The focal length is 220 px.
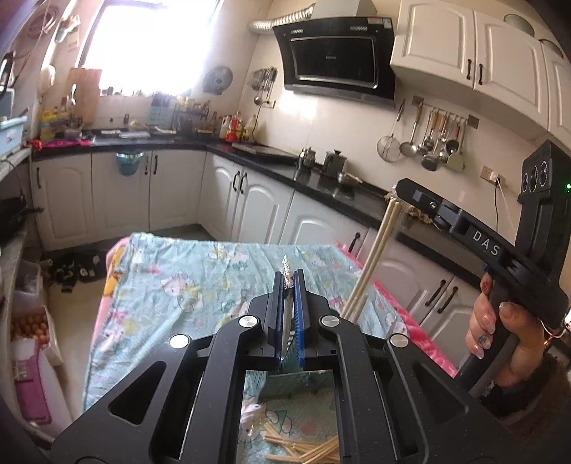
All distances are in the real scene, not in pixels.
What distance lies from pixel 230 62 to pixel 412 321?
2.330 meters

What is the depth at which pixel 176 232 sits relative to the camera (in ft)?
4.928

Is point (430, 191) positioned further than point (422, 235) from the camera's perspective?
No

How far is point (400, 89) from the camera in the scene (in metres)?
1.024

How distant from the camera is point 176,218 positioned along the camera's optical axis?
1504 millimetres

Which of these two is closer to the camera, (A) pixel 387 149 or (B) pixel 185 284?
(B) pixel 185 284

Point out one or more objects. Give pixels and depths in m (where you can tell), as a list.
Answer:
- light blue cartoon cloth [200, 275]: 0.511 m
- chopsticks [371, 264]: 0.195 m
- metal utensil [286, 311]

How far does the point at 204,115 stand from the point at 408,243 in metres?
1.846

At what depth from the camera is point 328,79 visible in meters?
1.217

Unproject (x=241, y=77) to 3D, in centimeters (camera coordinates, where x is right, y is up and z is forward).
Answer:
(-43.6, 148.5, 178.1)

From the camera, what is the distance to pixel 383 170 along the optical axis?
4.015 feet

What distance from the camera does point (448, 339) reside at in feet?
2.024

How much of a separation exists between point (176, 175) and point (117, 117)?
2.575ft

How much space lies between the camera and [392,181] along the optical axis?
1.201 metres

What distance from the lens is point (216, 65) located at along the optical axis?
155.4 centimetres

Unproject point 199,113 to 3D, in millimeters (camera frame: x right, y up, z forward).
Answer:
(-753, 1000, 1641)

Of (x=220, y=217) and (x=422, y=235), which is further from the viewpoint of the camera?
(x=220, y=217)

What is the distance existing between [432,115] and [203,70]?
72.78 inches
